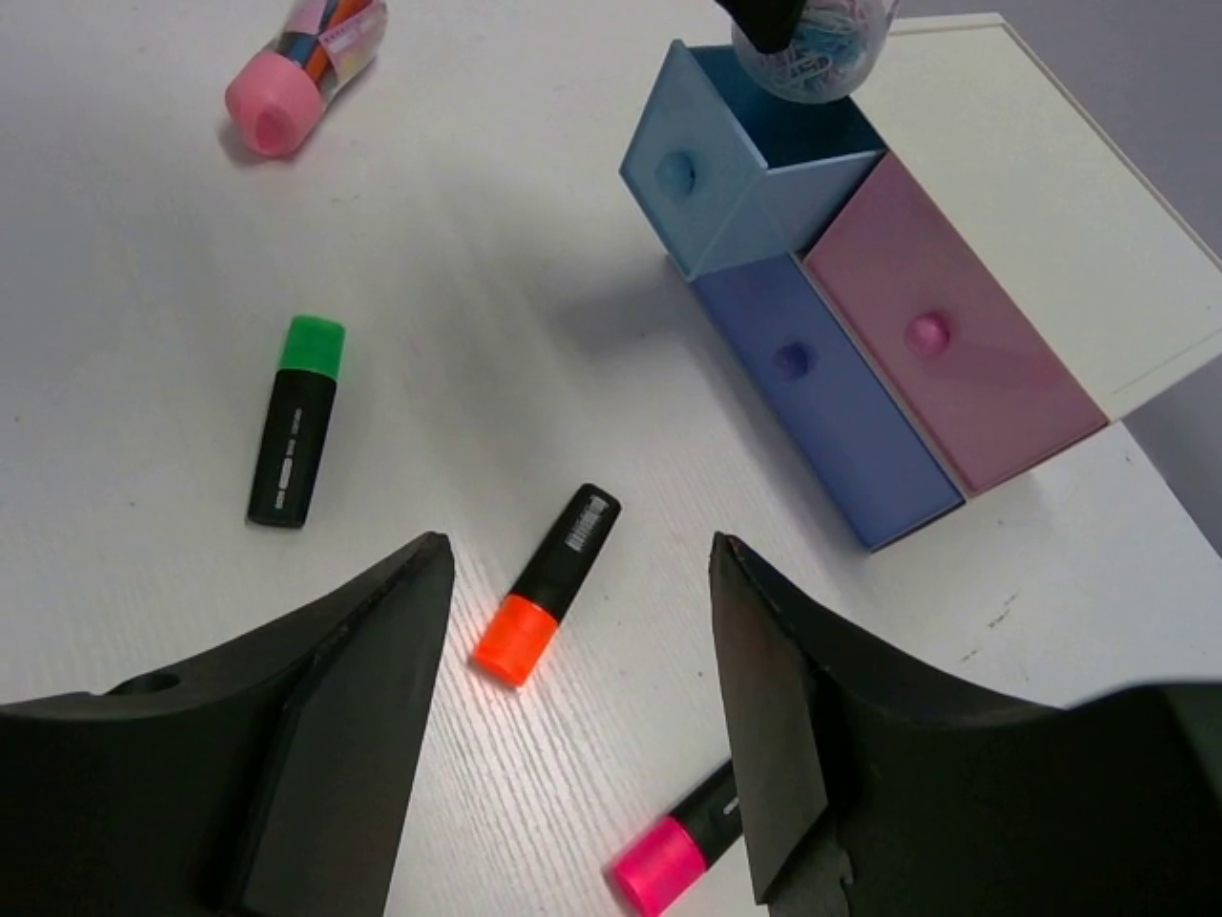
What depth would a depth sensor at the camera report for the drawer knob at (676,170)? Roughly 13.2 inches.
How wide is the green highlighter at (308,377) where the fingers would close on it? Roughly 1.1 inches.
Please determine how far apart the orange highlighter at (527,619) and the green cap at (316,339) are. Roughly 6.6 inches.
Give the 3D distance separating the pink-red highlighter at (680,849) and the green highlighter at (308,377). Roughly 10.5 inches.
How wide is the green cap from the gripper's point of view? Roughly 1.0 inches.
At what distance from the camera does the orange highlighter at (527,619) appear? Roughly 13.0 inches.
real length of the orange highlighter at (527,619)? Roughly 4.1 inches.
